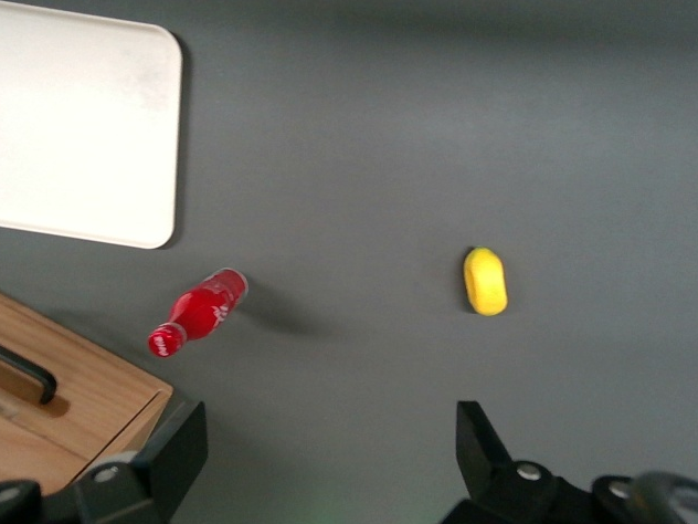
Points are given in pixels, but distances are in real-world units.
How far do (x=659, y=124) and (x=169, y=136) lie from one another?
591 mm

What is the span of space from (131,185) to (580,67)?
1.838ft

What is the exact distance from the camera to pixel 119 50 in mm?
502

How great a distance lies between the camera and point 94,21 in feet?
1.625

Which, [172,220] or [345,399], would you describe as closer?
[172,220]

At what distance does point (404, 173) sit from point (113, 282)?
41.1cm

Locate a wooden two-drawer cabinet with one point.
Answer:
(49, 408)

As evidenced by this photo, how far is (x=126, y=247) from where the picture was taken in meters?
0.559

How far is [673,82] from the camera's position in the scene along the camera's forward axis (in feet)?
1.599

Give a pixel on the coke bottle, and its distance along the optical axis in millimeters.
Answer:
[198,312], 438 millimeters

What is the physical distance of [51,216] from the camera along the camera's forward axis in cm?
55.2

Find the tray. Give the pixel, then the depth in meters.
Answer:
(72, 125), 0.525 meters

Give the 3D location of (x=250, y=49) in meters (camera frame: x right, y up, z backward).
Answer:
(-0.115, 0.249, -0.497)

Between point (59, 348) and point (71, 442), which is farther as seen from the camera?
point (59, 348)

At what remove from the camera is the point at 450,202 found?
52.8 cm

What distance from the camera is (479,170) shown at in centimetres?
51.8

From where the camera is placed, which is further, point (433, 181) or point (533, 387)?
point (533, 387)

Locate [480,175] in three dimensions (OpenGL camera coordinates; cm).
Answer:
(16.2, 10.6, -51.9)

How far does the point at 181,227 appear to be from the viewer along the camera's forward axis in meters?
0.549

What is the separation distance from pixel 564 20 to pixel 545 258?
0.276 m
